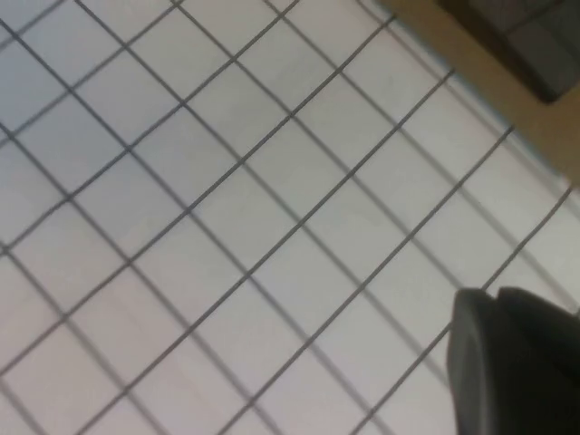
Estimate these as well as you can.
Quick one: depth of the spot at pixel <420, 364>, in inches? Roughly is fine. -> 12
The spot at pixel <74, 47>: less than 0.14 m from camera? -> No
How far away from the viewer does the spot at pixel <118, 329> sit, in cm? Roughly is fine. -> 29
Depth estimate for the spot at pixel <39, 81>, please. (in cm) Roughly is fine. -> 31
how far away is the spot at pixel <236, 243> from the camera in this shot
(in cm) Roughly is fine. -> 30
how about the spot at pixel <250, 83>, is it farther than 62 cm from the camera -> No
